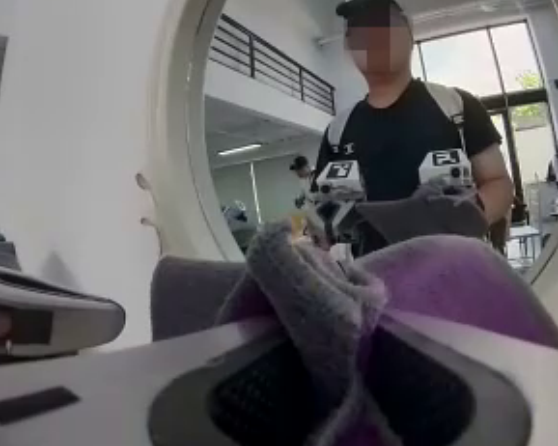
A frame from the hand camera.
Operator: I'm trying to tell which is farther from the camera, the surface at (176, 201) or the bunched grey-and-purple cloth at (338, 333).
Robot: surface at (176, 201)
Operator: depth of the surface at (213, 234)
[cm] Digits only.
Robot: 38.3
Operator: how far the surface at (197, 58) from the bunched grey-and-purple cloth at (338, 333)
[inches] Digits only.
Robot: 16.1
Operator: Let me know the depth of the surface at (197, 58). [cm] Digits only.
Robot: 37.3
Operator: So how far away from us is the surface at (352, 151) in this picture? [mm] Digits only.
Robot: 743
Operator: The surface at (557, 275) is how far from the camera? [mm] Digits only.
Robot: 160
